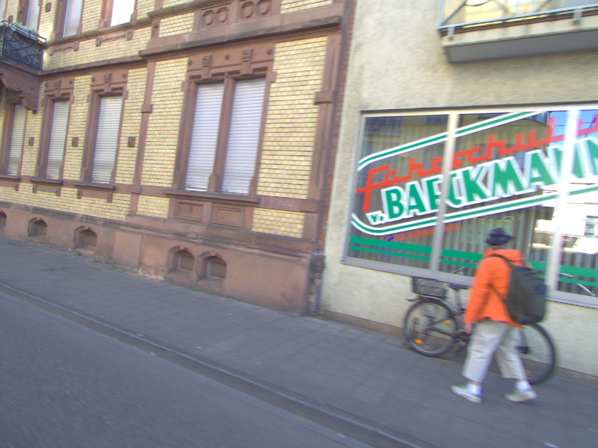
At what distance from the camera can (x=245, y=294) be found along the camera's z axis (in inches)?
262

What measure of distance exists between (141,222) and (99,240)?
1.62 m

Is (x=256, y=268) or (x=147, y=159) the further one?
(x=147, y=159)

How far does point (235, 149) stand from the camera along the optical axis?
7.50m

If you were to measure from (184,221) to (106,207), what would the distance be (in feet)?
9.21

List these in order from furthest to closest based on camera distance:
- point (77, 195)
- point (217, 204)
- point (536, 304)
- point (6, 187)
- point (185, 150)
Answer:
point (6, 187), point (77, 195), point (185, 150), point (217, 204), point (536, 304)

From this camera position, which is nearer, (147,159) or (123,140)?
(147,159)

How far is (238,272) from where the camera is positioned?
22.1ft

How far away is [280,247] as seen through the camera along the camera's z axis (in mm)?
6502

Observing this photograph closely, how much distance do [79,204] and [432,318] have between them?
8.85 meters

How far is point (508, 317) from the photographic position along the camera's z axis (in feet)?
11.8

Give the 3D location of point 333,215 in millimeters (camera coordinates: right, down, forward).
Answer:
(549, -133, 6295)

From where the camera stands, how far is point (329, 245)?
6.29 meters

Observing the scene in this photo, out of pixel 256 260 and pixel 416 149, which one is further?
pixel 256 260

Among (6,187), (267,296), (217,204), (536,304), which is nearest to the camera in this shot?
(536,304)

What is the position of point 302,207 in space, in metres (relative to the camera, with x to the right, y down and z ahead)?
(0.06, -0.26, 6.38)

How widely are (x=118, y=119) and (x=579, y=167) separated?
30.9 ft

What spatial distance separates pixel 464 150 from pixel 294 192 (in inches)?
103

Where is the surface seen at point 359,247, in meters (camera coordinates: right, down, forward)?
(1.05, 0.39, 6.72)

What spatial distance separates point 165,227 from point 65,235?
3.71m

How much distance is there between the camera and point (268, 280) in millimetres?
6439

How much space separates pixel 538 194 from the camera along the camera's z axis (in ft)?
17.4

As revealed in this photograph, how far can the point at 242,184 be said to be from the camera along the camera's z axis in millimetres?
7345
